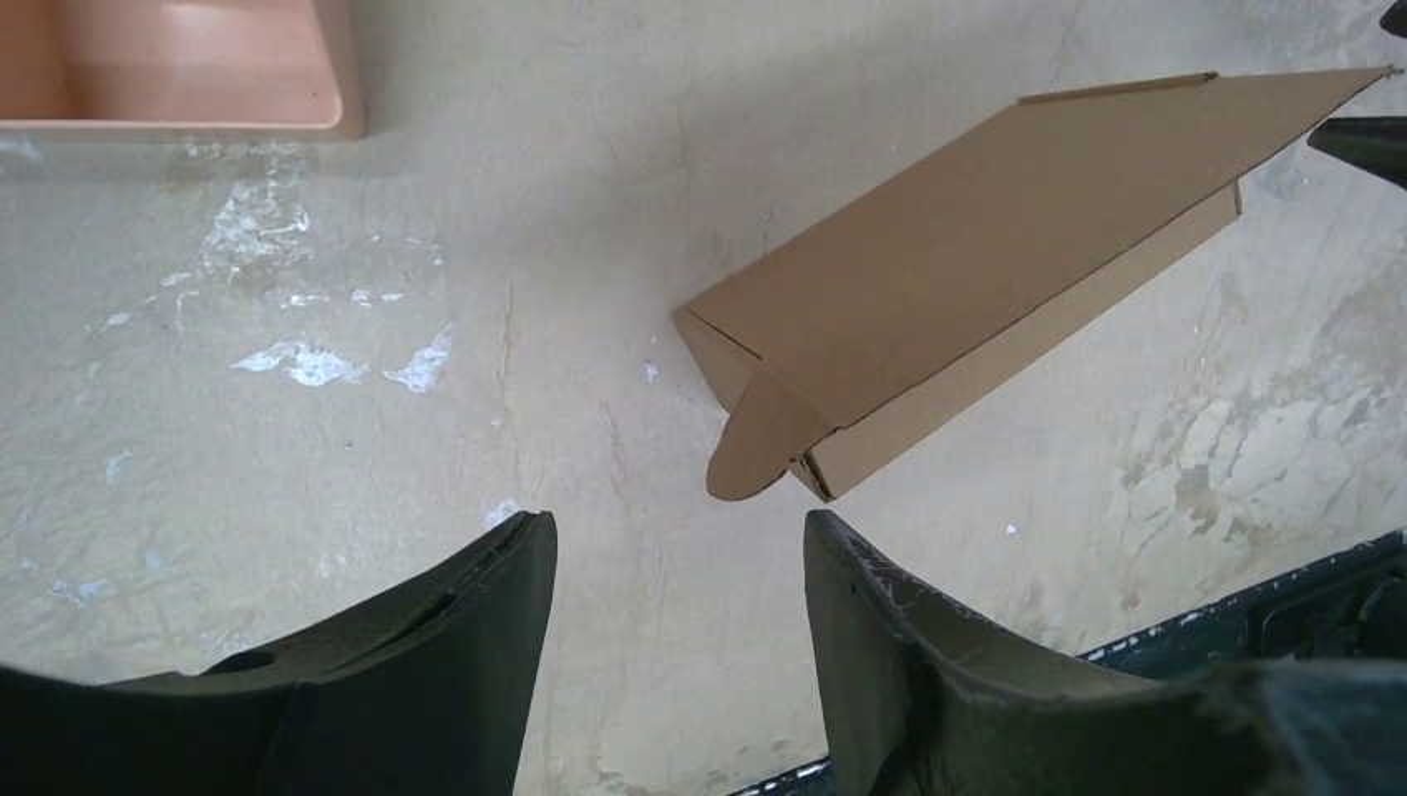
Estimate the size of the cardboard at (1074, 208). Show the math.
Real size ≈ 19.8 cm
Endpoints: (729, 420), (1295, 73)
Apparent size = √((1295 - 729)² + (420 - 73)²) = 664 px
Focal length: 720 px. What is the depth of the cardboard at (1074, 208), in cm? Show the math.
Distance = focal length · real size / apparent size = 720 · 19.8 / 664 = 21.5 cm
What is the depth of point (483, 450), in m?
0.281
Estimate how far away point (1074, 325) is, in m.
0.240
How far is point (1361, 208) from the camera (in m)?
0.386
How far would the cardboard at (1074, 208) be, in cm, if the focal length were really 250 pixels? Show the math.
Distance = focal length · real size / apparent size = 250 · 19.8 / 664 = 7.5 cm
